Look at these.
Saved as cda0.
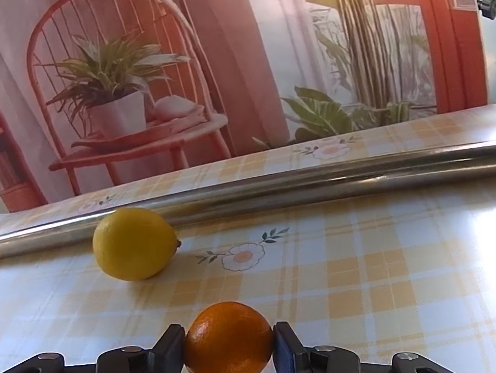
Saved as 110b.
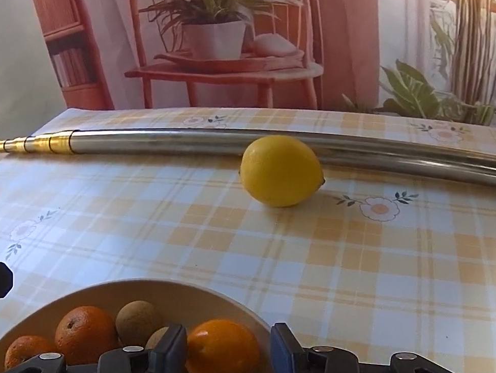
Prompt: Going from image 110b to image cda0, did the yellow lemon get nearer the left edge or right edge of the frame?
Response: left edge

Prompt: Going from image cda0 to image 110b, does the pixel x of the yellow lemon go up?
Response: yes

